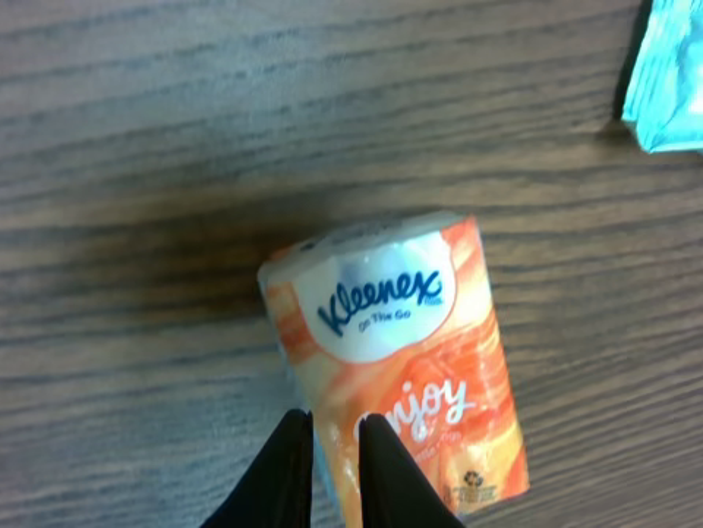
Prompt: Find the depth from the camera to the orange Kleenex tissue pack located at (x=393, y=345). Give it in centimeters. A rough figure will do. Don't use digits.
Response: Eleven centimetres.

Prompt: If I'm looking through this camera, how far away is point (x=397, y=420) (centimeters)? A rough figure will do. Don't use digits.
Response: Eleven centimetres.

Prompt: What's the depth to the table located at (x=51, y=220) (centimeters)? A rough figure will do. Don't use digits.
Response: Eleven centimetres.

